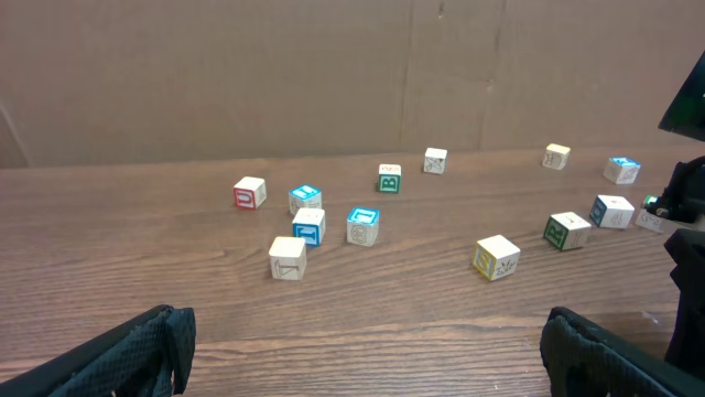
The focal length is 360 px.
How far does the whitish printed cube located at (496, 257) sit from the gripper fingertips? Roughly 280 millimeters.
how much further does the gripper need to advance to be level with the tree-printed cube located at (390, 170) That'd be 395 millimeters.
How far apart sideways are the gripper tips and the tree-printed cube located at (390, 170), and in what direction? For the tree-printed cube located at (390, 170): 51 millimeters to the right.
